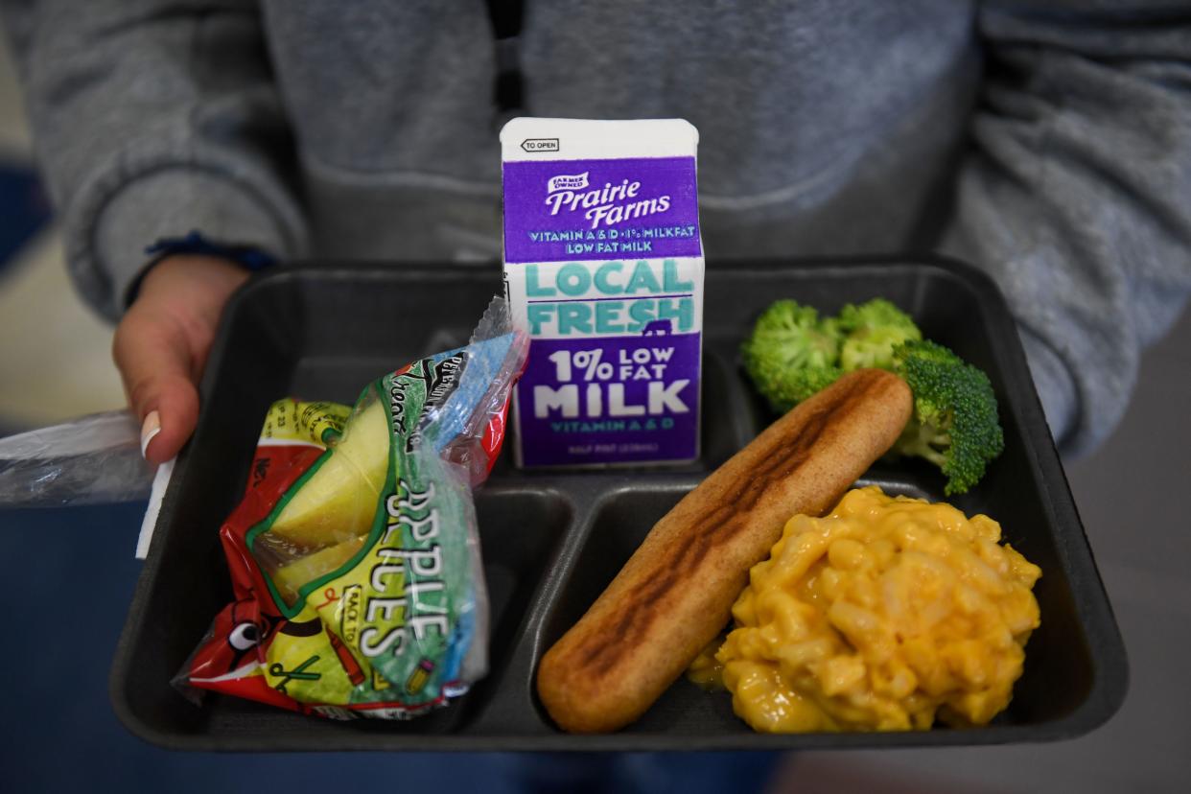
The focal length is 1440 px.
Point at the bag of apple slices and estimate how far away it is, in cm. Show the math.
Location: (364, 542)
Endpoints: (286, 706), (493, 302)
Span in pixels = √((493 − 286)² + (706 − 302)²) = 454 px
Real span ≈ 12.9 cm
Distance = focal length × real span ÷ span in pixels = 1440 × 12.9 ÷ 454 = 40.9 cm
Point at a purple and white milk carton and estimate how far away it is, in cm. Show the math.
Location: (605, 290)
Endpoints: (595, 123), (613, 463)
Span in pixels = √((613 − 595)² + (463 − 123)²) = 340 px
Real span ≈ 10.4 cm
Distance = focal length × real span ÷ span in pixels = 1440 × 10.4 ÷ 340 = 44.0 cm
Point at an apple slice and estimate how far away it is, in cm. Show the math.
Location: (339, 487)
Endpoints: (296, 548), (387, 412)
Span in pixels = √((387 − 296)² + (548 − 412)²) = 164 px
Real span ≈ 4.7 cm
Distance = focal length × real span ÷ span in pixels = 1440 × 4.7 ÷ 164 = 41.3 cm
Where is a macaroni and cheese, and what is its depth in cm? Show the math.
Location: (877, 621)
Endpoints: (692, 666), (1039, 573)
Span in pixels = √((1039 − 692)² + (666 − 573)²) = 359 px
Real span ≈ 9.7 cm
Distance = focal length × real span ÷ span in pixels = 1440 × 9.7 ÷ 359 = 38.9 cm
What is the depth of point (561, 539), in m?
0.447
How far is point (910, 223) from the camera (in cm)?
57.1
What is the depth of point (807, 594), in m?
0.400
